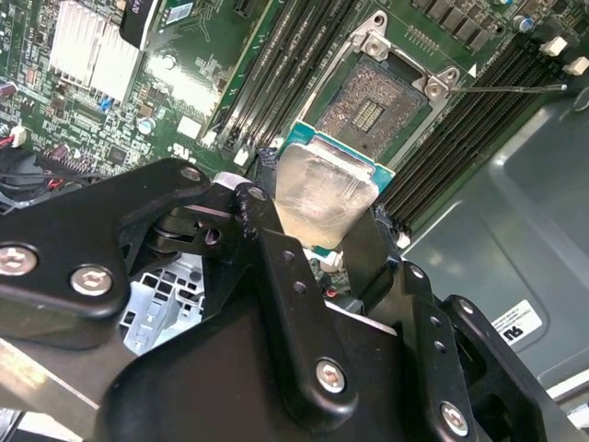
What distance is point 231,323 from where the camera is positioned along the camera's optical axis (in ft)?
0.232

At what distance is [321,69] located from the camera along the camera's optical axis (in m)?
0.217

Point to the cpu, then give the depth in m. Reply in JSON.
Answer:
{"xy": [324, 190], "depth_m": 0.144}

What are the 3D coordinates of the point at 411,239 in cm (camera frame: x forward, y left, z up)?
(28.8, -9.4, -1.6)

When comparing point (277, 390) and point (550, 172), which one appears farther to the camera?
point (550, 172)

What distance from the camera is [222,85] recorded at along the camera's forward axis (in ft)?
0.739

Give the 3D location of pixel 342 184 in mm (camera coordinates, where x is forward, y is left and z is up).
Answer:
(143, -20, 14)

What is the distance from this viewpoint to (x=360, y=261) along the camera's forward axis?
13.9 centimetres

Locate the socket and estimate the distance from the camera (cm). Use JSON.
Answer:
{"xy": [374, 110], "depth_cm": 22.9}

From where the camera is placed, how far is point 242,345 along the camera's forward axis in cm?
6.7

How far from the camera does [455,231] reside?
0.253 metres

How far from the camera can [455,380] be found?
0.076 metres

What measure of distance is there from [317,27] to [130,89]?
119 millimetres

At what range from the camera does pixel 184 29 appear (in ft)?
0.680

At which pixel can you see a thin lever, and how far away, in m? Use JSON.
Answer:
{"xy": [515, 88], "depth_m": 0.218}

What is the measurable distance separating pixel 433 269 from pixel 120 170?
0.234 meters

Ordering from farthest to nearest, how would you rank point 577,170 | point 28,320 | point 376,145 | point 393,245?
1. point 376,145
2. point 577,170
3. point 393,245
4. point 28,320

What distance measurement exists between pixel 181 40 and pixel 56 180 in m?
0.138

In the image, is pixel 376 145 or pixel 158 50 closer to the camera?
pixel 158 50

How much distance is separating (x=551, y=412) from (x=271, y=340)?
0.070 meters
